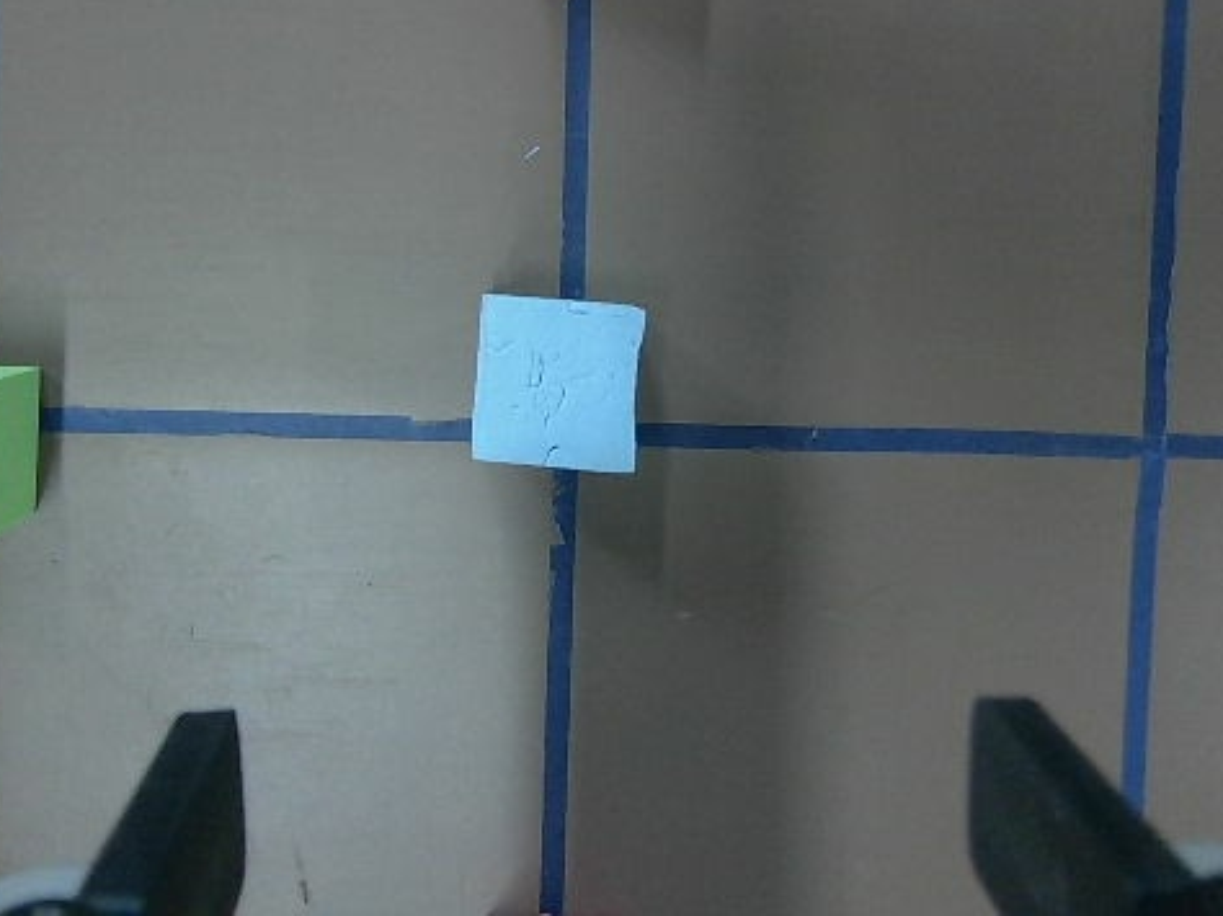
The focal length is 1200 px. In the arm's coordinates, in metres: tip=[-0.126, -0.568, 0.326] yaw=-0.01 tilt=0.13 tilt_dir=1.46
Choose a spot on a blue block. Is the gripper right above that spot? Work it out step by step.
Blue block: at (558, 359)
Going straight down, the gripper lands at: (537, 473)
Offset right in the image ≈ 0.009 m
Offset up in the image ≈ 0.040 m
Image right, in the arm's axes = (cos(yaw), sin(yaw)) = (cos(-0.01), sin(-0.01)) = (1.000, -0.010)
Image up, in the arm's axes = (-sin(yaw), cos(yaw)) = (0.010, 1.000)
Move = offset right × image right + offset up × image up = 0.009 × (1.000, -0.010) + 0.040 × (0.010, 1.000) = (0.009, 0.040) m
Target = tip + move = (-0.126, -0.568) + (0.009, 0.040) = (-0.117, -0.528) m
Length of the move = √(0.009² + 0.040²) = 0.041 m
Lined up (within 0.02 m)? 0.041 ≥ 0.02, so no
